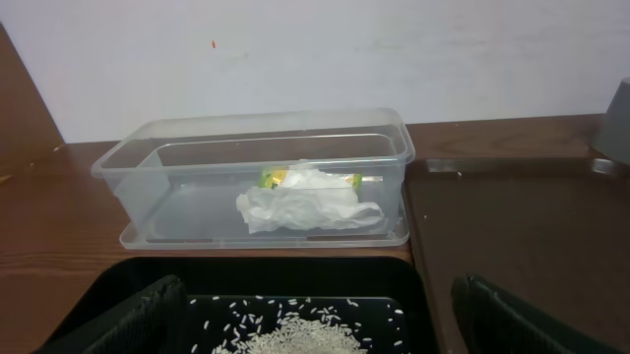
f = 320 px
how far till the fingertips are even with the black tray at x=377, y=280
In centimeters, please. 13.8 cm.
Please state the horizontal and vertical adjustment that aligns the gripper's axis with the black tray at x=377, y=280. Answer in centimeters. 5.3 cm to the right; 12.9 cm down.
